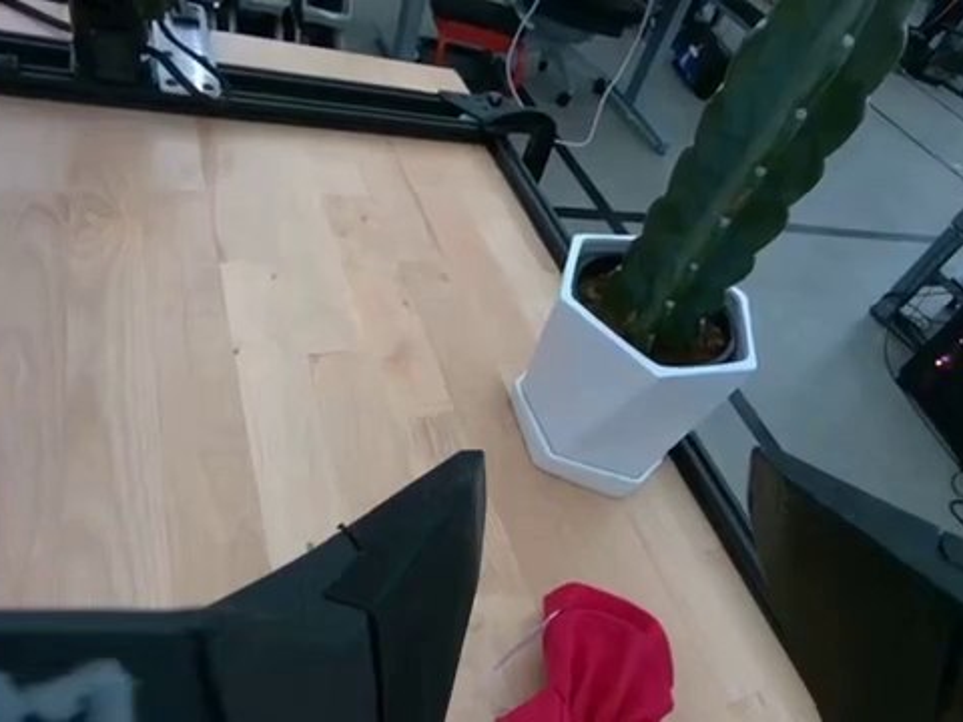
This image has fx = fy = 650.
**Suppose a robot drags the cactus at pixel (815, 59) a little to the left. Relative to the image, is that away from the centre or toward the centre?**
toward the centre

**Which half of the photo should I crop off to keep the cactus, left or right?**
left

